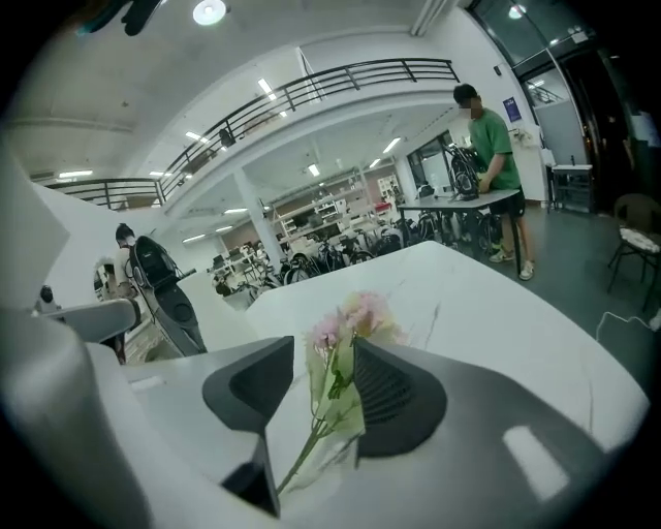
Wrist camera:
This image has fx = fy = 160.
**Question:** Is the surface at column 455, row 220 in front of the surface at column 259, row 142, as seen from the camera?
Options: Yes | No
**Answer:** Yes

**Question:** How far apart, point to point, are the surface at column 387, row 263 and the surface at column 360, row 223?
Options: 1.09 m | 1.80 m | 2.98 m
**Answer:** 2.98 m

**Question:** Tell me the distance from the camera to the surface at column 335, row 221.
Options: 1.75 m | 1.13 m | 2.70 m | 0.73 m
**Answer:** 2.70 m

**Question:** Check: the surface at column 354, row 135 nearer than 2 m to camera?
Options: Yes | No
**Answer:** No

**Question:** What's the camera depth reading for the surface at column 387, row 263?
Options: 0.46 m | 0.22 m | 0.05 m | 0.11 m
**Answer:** 0.46 m

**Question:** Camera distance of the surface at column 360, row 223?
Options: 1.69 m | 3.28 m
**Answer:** 3.28 m

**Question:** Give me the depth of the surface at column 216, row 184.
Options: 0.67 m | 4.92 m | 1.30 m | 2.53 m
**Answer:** 2.53 m

